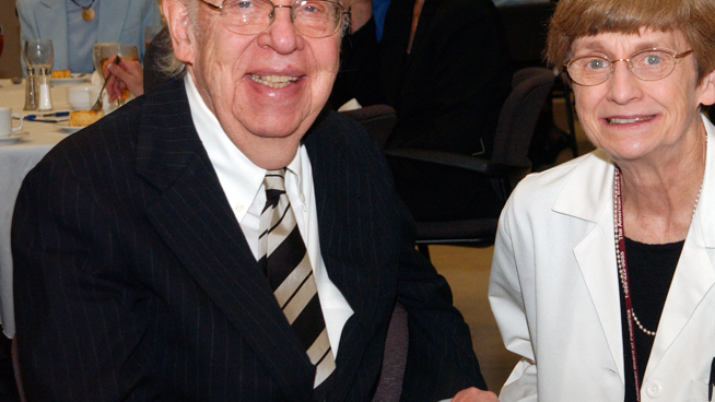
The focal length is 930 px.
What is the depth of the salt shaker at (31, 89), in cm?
340.2
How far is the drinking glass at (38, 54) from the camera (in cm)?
362.7
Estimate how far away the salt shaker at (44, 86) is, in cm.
334.4
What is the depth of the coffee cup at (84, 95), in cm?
339.1
